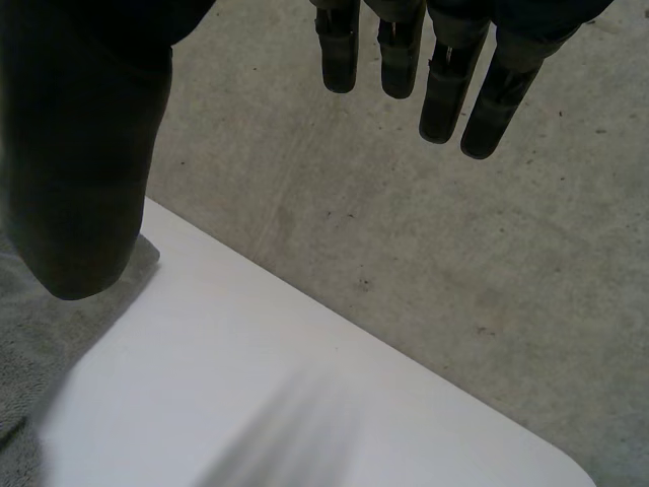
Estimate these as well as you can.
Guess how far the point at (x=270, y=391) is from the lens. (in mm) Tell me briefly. The point at (x=270, y=391) has a depth from the camera of 504mm.
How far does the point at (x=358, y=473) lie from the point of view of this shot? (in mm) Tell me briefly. The distance between the lens and the point at (x=358, y=473) is 460mm.
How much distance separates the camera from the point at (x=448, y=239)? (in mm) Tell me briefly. The point at (x=448, y=239) is at a depth of 642mm.
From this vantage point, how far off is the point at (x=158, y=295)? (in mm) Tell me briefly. The point at (x=158, y=295) has a depth from the camera of 547mm.
